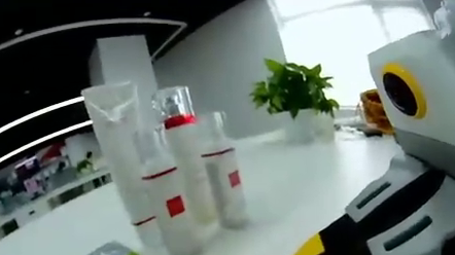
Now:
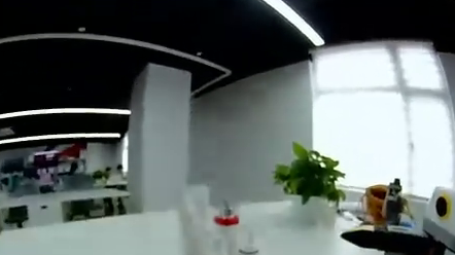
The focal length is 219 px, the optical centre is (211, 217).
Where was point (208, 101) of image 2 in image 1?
[171, 59]
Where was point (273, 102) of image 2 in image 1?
[237, 40]
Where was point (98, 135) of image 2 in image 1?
[72, 127]
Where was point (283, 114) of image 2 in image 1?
[251, 50]
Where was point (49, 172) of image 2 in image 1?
[35, 179]
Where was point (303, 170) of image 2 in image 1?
[283, 81]
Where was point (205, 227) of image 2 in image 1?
[138, 136]
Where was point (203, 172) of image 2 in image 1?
hidden
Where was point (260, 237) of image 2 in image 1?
[248, 159]
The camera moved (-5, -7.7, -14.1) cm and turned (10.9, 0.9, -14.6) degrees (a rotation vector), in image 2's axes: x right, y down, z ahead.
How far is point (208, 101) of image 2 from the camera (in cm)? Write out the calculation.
In image 1: (171, 59)
Lens distortion: too large to triangulate
Depth ≈ 349.8 cm
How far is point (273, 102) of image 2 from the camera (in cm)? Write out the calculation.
In image 1: (237, 40)
Lens distortion: too large to triangulate
Depth ≈ 252.2 cm
